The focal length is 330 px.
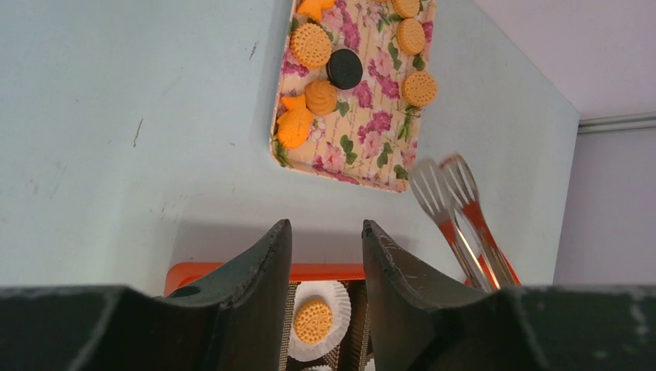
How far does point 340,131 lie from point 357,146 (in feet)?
0.099

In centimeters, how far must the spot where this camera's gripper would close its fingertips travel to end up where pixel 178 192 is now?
21.1

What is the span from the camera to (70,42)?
26.0 cm

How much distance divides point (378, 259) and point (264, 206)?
10.63 inches

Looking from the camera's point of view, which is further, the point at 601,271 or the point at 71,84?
the point at 601,271

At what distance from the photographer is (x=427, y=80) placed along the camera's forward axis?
0.454 metres

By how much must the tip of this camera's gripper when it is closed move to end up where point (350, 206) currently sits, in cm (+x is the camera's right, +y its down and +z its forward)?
(2.7, 0.8, 27.0)

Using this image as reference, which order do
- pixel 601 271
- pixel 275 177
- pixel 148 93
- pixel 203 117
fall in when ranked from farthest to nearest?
pixel 601 271, pixel 275 177, pixel 203 117, pixel 148 93

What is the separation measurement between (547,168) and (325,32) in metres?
0.596

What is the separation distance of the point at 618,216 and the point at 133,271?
92.6 cm

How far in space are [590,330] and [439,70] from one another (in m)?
0.532

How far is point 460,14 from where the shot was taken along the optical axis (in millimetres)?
530

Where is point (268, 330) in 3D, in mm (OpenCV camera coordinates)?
(-16, 38, 88)

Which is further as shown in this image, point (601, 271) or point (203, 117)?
point (601, 271)

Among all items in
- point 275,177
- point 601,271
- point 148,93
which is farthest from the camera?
point 601,271

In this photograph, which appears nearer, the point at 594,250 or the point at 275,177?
the point at 275,177

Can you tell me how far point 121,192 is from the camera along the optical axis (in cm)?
28.2

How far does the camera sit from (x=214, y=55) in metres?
0.322

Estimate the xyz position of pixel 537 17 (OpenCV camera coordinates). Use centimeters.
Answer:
(34.4, -28.1, 54.6)

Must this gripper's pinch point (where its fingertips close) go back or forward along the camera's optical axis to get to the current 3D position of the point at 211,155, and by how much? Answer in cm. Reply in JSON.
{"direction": "forward", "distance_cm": 17.4}

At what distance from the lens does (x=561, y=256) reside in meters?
0.796

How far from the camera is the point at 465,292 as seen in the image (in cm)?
7.0

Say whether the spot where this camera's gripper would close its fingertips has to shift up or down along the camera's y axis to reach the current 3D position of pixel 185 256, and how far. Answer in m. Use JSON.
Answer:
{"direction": "down", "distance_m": 0.049}

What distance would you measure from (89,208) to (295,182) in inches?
7.57

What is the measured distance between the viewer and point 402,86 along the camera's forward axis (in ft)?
1.487

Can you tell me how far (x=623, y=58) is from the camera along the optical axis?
0.585 m

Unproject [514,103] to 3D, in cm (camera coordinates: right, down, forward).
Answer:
(35.3, -15.8, 63.0)
